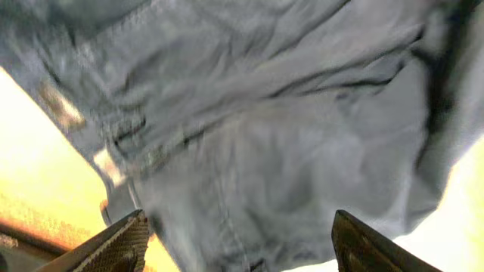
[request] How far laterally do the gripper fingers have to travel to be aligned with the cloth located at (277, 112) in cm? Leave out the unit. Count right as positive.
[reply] +3.6
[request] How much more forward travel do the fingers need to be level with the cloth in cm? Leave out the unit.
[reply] 15.9
